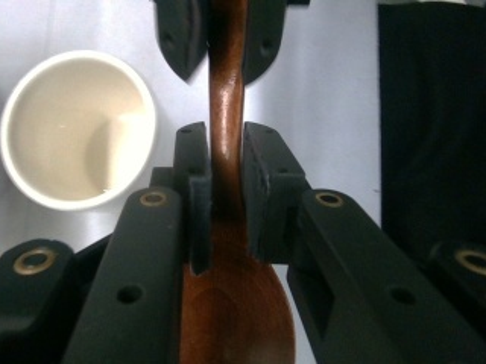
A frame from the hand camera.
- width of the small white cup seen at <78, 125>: 6.1 cm
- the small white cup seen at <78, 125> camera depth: 16.8 cm
